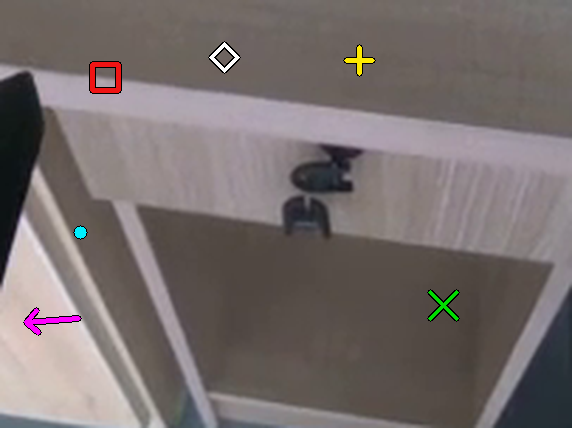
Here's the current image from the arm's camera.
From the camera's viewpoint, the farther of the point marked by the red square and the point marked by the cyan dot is the point marked by the cyan dot.
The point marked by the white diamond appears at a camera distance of 404 millimeters.
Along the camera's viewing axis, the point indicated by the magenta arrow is 714 millimeters out.
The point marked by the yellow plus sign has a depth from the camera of 403 millimeters.
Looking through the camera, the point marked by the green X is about 983 millimeters away.
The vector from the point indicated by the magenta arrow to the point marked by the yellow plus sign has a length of 413 millimeters.
